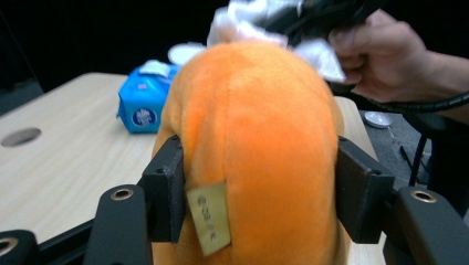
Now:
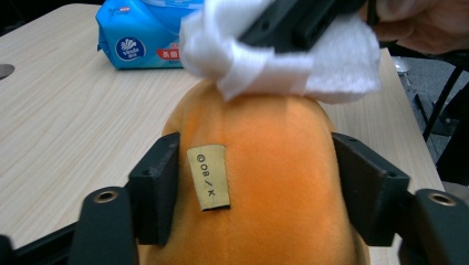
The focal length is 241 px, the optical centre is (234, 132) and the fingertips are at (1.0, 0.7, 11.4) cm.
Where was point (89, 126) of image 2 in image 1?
[106, 184]
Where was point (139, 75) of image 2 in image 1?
[150, 138]
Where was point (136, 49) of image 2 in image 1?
[149, 117]
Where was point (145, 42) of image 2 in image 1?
[157, 112]
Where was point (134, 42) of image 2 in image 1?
[148, 112]
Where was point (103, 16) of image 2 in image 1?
[124, 91]
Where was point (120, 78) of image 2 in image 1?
[133, 141]
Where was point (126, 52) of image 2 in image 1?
[140, 120]
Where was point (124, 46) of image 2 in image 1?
[139, 115]
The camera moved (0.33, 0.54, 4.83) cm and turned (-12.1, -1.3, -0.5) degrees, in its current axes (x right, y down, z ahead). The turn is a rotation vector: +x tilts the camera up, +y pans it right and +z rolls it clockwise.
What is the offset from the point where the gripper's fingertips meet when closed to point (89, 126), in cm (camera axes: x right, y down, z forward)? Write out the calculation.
Match in image 1: (106, 184)
Lens distortion: small
Corrected for the turn = (106, 184) rotated by (12.1, 1.3, 0.5) degrees = (115, 131)
Disparity in x = 115 - 89 = 26 px
Pixels from centre = 115 - 234 = -119 px
Depth = (focal length · move right - pixels from centre · move ahead) / disparity = (241 · 0.33 - (-119) · 4.83) / 26 = (79.53 - (-574.77)) / 26 = 654.3 / 26 = 25.2 cm
Right of the camera ≈ -15.4 cm
Down from the camera ≈ -0.7 cm
From the fingertips = (right, down, depth) - fingertips = (-15.4, -0.7, 25.2) - (1.0, 0.7, 11.4) = (-16.4, -1.4, 13.8) cm
Between the fingers? no
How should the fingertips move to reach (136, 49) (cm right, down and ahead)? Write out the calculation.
Match in image 1: (149, 117)
Lens distortion: small
Corrected for the turn = (149, 117) rotated by (12.1, 1.3, 0.5) degrees = (152, 64)
Disparity in x = 152 - 136 = 16 px
Pixels from centre = 152 - 234 = -82 px
Depth = (focal length · move right - pixels from centre · move ahead) / disparity = (241 · 0.33 - (-82) · 4.83) / 16 = (79.53 - (-396.06)) / 16 = 475.59 / 16 = 29.7 cm
Right of the camera ≈ -12.2 cm
Down from the camera ≈ -10.4 cm
From the fingertips = (right, down, depth) - fingertips = (-12.2, -10.4, 29.7) - (1.0, 0.7, 11.4) = (-13.2, -11.1, 18.3) cm
Between the fingers? no
